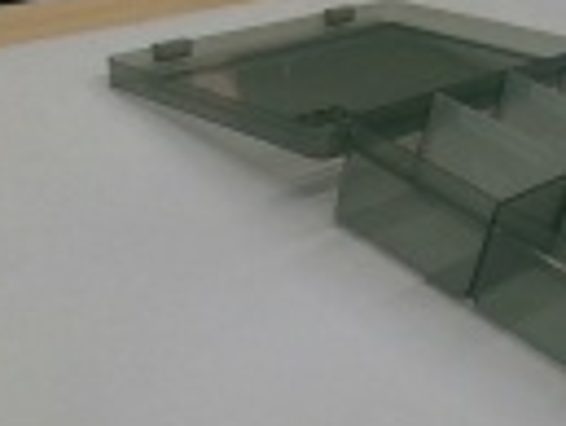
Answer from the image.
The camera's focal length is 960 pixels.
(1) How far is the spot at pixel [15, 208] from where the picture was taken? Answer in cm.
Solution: About 33.5 cm
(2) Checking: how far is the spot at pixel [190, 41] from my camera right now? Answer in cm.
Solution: About 46.5 cm
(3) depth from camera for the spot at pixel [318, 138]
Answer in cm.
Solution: About 35.4 cm
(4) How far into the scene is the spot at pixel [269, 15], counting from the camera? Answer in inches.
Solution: About 21.4 in
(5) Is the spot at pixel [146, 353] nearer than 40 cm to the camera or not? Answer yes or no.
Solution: Yes
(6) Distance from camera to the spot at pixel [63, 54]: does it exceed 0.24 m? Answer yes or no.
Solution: Yes
